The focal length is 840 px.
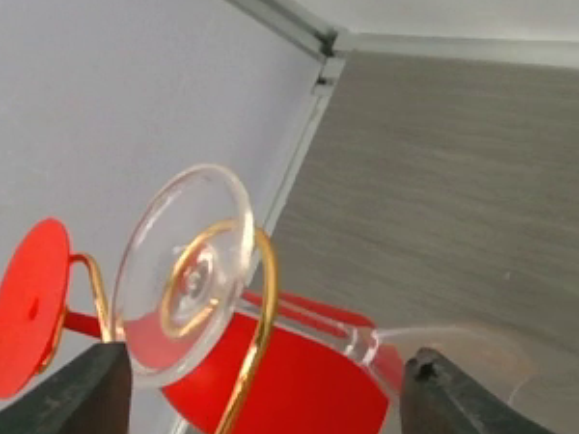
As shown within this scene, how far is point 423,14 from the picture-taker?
703mm

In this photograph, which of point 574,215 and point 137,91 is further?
point 137,91

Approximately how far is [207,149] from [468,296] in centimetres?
34.0

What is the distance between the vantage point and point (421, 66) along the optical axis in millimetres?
723

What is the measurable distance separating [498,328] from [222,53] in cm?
40.3

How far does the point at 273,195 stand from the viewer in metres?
0.816

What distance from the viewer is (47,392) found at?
0.114 m

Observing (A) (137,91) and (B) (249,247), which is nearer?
(B) (249,247)

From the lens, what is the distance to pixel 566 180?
574mm

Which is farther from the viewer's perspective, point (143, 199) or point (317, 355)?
point (143, 199)

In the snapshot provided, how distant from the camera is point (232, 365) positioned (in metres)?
0.354

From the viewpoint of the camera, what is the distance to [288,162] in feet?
2.677

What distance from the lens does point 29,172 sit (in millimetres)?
736

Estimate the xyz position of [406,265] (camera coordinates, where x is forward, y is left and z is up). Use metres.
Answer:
(0.653, -0.091, -0.038)

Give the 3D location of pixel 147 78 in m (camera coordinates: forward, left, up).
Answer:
(0.782, 0.132, 0.128)

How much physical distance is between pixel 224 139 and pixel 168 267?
1.934 ft

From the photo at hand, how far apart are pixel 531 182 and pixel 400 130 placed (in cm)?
14.9
